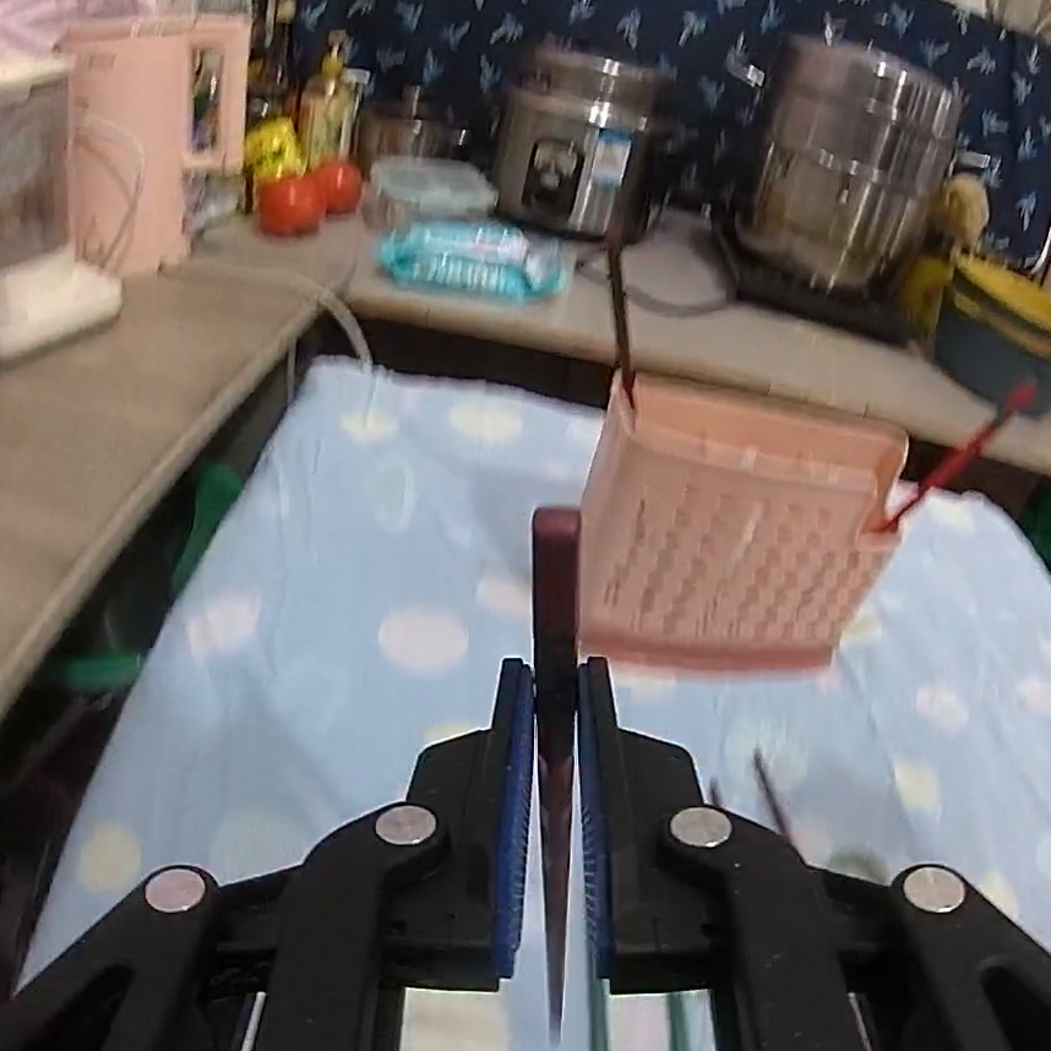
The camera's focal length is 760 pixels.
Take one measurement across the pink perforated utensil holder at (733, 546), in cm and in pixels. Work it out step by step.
True span ≈ 15.9 cm
Edge pixels: (709, 669), (764, 401)
Span in the image = √((764 - 709)² + (669 - 401)²) = 274 px
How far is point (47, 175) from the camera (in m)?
0.478
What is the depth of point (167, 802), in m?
0.288
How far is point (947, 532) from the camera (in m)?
0.639
